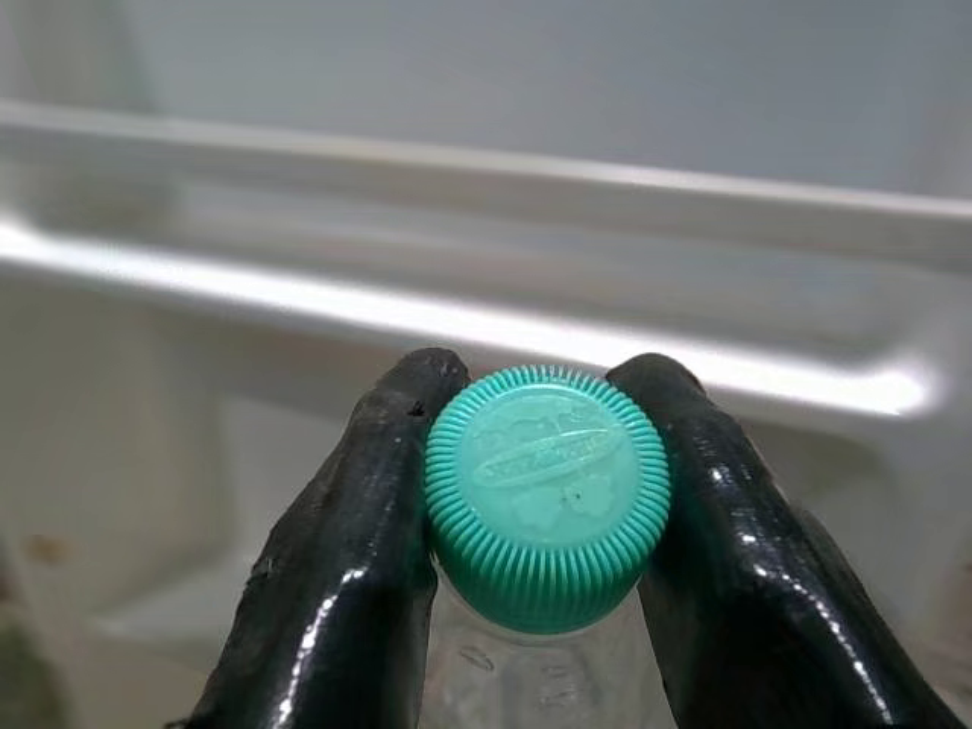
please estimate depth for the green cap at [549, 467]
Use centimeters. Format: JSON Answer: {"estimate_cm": 7.2}
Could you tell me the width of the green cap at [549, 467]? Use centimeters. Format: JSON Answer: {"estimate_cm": 2.8}
